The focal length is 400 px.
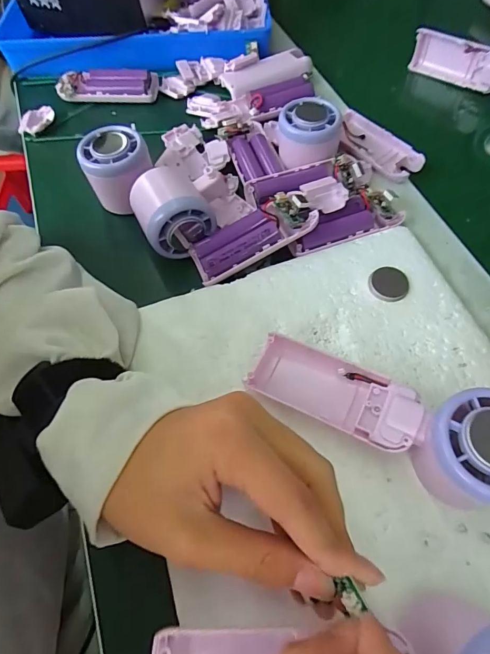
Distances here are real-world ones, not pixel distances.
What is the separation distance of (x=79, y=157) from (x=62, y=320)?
0.165 metres

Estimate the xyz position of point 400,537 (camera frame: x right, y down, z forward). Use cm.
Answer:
(8.9, 11.9, 22.3)

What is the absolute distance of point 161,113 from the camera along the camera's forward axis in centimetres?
45.0

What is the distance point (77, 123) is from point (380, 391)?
1.360 ft

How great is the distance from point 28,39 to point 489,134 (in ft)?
1.715

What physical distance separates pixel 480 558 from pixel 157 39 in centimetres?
55.1

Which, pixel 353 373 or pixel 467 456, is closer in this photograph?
pixel 467 456

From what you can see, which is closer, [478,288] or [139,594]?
[478,288]

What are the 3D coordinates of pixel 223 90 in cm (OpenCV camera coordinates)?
(-2.3, -27.3, 45.3)

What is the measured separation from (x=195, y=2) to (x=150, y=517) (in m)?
0.531

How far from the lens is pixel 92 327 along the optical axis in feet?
0.826

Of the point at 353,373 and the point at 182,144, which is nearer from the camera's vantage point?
the point at 353,373

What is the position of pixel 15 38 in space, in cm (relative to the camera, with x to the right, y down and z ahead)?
(-24.7, -31.3, 44.0)

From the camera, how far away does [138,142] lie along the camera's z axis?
1.101ft

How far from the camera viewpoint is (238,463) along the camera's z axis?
17.0cm

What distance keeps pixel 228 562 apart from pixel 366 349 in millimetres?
166

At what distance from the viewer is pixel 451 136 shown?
1.593 feet

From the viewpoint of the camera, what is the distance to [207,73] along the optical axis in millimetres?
449

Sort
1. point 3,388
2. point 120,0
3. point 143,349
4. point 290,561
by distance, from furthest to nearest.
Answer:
1. point 120,0
2. point 143,349
3. point 3,388
4. point 290,561

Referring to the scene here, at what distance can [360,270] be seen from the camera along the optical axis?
30.7cm

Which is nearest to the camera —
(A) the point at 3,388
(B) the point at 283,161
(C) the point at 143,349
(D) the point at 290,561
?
(D) the point at 290,561

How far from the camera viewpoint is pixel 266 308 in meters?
0.302

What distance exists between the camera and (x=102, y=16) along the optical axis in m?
0.465
